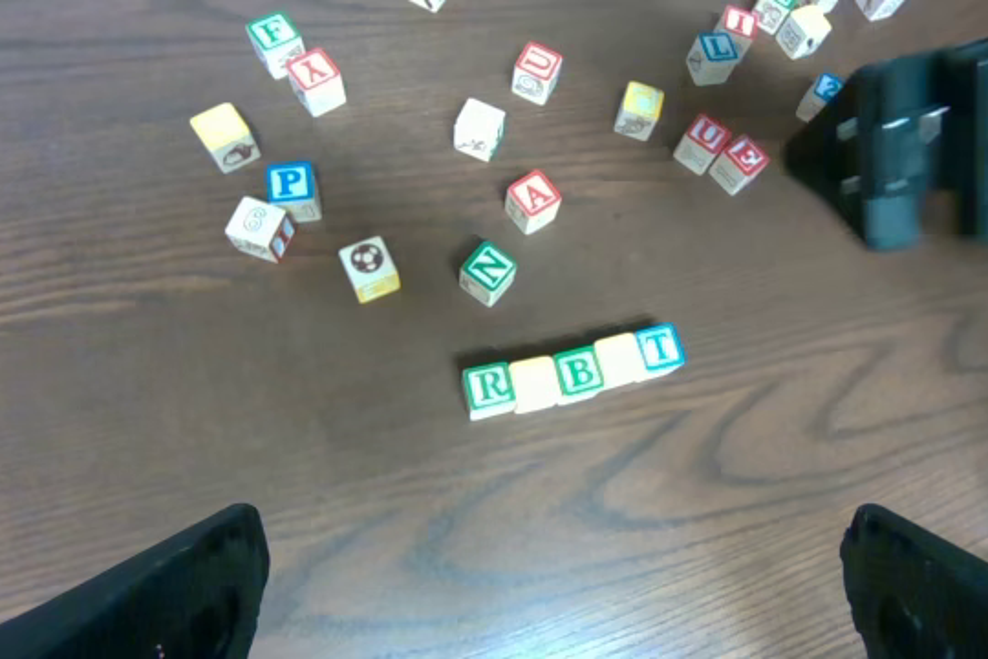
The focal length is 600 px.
[request] Ranked by vertical place in the image, with rank 1 nearest the top edge, which of the pale yellow-faced cube at column 531, row 372 or the plain block at column 368, row 264 has the higher-numbered rank?
[reply] The pale yellow-faced cube.
[request] After a horizontal flip of the image, would the plain block at column 368, row 264 sit on the right side of the pale yellow-faced cube at column 531, row 372?
[reply] Yes.
